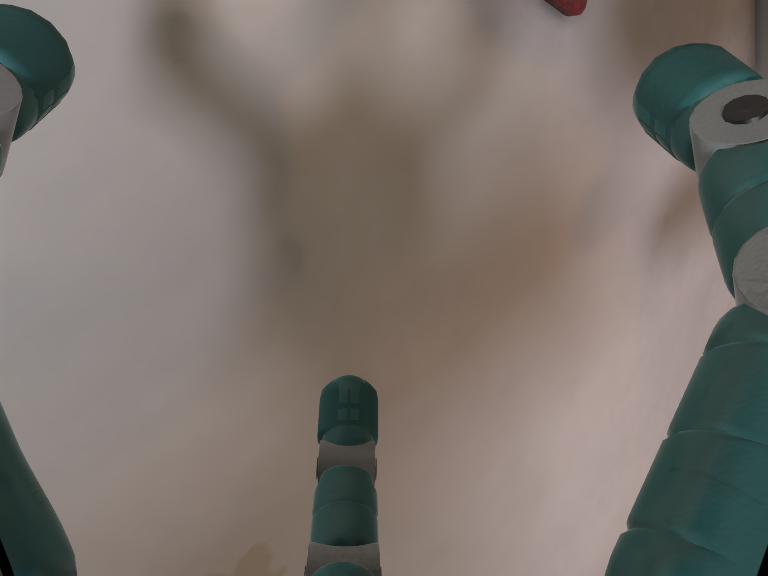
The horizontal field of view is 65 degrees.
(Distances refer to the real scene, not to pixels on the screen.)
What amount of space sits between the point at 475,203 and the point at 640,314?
0.722ft

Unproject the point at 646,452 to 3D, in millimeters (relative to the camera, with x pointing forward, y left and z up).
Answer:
(515, -226, -142)

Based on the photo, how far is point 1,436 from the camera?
54 mm

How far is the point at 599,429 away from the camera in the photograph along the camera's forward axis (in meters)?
0.440

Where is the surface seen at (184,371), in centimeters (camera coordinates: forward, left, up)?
(20.5, 6.8, -2.9)

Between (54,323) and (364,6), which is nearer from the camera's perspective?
(54,323)

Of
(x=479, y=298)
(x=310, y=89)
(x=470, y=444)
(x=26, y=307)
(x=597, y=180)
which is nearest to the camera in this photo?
(x=26, y=307)

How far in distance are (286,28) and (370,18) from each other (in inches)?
1.47

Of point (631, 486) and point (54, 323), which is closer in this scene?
point (54, 323)

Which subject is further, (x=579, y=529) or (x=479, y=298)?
(x=579, y=529)

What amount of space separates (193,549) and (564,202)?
0.253m

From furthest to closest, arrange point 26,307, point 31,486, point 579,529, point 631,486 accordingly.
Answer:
point 631,486 > point 579,529 > point 26,307 > point 31,486

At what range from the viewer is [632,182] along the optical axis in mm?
385

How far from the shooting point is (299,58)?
0.206 meters

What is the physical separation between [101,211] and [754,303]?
0.167 meters

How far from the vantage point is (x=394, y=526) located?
0.996 feet

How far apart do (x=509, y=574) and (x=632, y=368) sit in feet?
0.577

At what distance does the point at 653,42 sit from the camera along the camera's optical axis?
1.184ft

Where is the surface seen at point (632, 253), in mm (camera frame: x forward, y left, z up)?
(408, -170, 24)

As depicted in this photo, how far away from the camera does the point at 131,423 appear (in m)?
0.196

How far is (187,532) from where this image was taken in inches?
8.71

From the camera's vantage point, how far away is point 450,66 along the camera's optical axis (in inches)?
10.00

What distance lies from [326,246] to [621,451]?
14.01 inches
